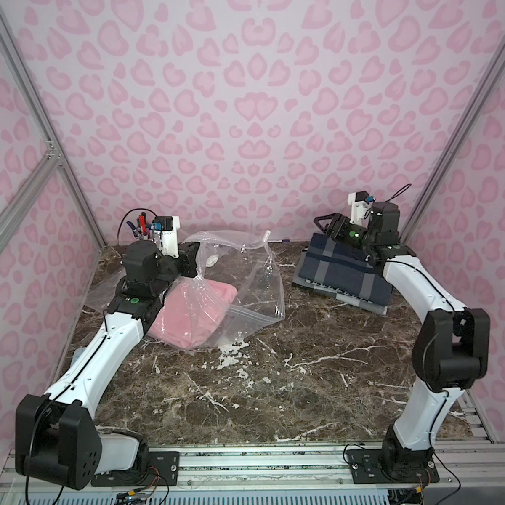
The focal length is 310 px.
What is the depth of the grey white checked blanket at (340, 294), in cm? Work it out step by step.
Endpoints: (293, 277), (387, 311)
Actual span: about 31.5 cm
Apparent span = sqrt((387 - 293)^2 + (311 - 277)^2) = 100 px
Depth = focal length * actual span / apparent span = 310 * 31.5 / 100 = 97.7 cm
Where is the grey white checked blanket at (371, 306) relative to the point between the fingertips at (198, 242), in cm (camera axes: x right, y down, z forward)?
53.0, 18.6, 23.4
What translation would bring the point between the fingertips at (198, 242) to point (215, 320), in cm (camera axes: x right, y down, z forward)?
4.5, 18.5, -4.8
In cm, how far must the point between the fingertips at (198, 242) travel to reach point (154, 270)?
19.7
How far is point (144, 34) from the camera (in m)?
0.766
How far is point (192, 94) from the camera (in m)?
0.872
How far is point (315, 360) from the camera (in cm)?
92.8
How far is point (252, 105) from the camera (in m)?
0.896
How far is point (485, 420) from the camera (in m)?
0.860
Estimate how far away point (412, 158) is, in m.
1.007
